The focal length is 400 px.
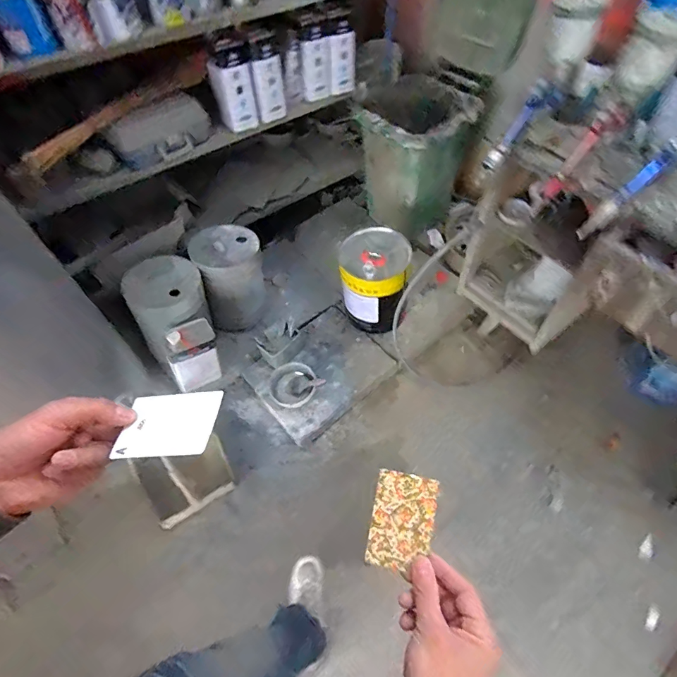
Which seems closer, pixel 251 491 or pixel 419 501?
pixel 419 501

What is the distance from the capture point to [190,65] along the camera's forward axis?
50.86 inches

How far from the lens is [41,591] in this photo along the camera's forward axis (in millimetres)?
1227

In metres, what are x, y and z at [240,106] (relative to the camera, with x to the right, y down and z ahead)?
(-0.346, -0.814, 1.419)

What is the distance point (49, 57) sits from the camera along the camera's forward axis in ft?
3.319

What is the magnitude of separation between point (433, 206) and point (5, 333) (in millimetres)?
1625

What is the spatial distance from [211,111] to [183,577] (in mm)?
1549

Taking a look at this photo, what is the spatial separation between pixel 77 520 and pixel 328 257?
1.587 m

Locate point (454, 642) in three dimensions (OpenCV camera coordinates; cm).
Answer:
(9.1, 23.7, 31.5)

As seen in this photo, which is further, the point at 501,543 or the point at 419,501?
the point at 501,543

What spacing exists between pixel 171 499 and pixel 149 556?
17.5 centimetres

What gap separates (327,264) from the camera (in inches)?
87.64

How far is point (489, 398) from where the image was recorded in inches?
59.80

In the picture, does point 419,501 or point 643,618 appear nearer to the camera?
point 419,501

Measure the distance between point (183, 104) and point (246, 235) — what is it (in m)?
0.486

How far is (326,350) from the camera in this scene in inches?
66.34

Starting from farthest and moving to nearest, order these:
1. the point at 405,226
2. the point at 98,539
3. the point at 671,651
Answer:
the point at 405,226 > the point at 98,539 > the point at 671,651

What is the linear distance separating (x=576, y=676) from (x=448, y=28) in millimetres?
2175

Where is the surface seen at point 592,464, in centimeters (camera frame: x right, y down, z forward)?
(84.9, 42.2, 135.2)

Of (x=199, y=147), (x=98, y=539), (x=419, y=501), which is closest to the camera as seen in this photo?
(x=419, y=501)

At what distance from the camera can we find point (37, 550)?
4.159 feet

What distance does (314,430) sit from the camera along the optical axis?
151.4 centimetres

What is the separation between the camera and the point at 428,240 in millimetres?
1874
